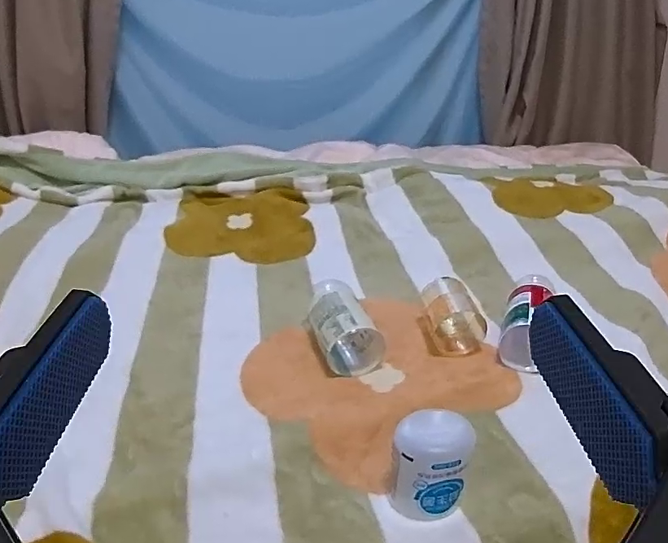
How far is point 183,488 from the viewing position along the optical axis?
0.38 metres

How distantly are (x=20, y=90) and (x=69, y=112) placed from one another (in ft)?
0.47

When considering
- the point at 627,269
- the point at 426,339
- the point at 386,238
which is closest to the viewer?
the point at 426,339

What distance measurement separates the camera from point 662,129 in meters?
1.27

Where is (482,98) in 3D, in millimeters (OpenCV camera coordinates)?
(427, -477, 1329)

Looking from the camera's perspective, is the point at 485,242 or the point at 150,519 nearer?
the point at 150,519

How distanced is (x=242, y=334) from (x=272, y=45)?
3.127ft

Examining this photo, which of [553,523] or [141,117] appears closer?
[553,523]

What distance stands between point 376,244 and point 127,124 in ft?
2.89

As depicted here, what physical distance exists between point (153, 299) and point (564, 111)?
1241 millimetres

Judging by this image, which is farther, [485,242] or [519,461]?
[485,242]

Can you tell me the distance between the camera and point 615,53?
4.067ft

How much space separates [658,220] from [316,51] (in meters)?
0.98

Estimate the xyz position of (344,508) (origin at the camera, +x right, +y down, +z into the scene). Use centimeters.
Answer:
(0.9, 19.5, 37.8)

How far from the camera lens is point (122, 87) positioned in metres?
1.22

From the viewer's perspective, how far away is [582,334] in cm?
9.6

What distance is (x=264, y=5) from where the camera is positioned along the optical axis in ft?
3.94

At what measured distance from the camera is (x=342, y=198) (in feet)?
2.96

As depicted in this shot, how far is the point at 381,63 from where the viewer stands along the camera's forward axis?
135.1cm

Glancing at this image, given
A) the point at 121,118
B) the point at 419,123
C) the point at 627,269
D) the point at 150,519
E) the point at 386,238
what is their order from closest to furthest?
the point at 150,519, the point at 627,269, the point at 386,238, the point at 121,118, the point at 419,123

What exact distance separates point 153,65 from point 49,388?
1.33 meters

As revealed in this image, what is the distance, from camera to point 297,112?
1.36 metres

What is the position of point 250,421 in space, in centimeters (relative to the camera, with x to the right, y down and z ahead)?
(-7.8, 14.6, 46.4)
